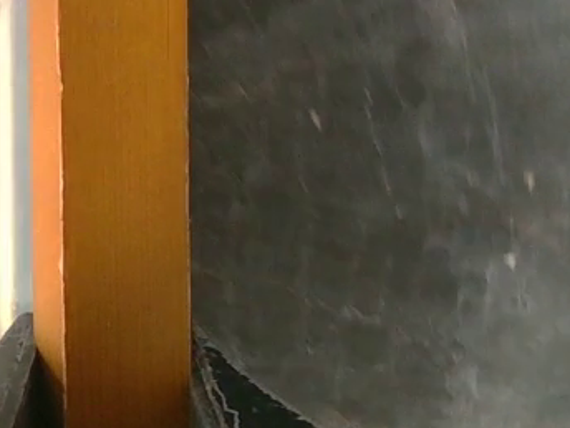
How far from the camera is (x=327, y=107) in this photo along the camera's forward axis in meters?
0.268

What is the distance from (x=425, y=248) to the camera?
251 mm

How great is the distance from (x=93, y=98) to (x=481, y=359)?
178mm

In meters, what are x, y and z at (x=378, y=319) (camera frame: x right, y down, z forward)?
(0.031, 0.037, 0.259)

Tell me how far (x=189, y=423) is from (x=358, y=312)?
0.166 m

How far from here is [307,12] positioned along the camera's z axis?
0.887 ft

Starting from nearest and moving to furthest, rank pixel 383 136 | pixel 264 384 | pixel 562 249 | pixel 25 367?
1. pixel 25 367
2. pixel 562 249
3. pixel 383 136
4. pixel 264 384

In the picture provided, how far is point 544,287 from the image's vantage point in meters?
0.234

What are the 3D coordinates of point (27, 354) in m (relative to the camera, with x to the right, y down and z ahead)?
(-0.041, 0.022, 0.109)

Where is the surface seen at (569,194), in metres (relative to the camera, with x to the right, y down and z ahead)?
(0.080, -0.005, 0.231)

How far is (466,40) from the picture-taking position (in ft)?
0.800

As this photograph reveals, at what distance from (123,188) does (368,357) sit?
17.5 cm

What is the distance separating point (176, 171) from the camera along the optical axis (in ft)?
0.353

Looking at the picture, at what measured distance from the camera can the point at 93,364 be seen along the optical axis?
0.329 feet

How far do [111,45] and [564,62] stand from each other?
16.5 centimetres

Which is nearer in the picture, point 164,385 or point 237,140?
point 164,385

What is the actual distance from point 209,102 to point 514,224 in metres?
0.123

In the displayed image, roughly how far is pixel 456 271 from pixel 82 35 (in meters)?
0.173

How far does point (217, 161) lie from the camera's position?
291mm

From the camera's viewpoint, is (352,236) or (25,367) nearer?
(25,367)

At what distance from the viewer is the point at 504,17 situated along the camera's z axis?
0.783 ft

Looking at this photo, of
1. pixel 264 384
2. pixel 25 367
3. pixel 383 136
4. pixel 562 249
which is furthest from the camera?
pixel 264 384
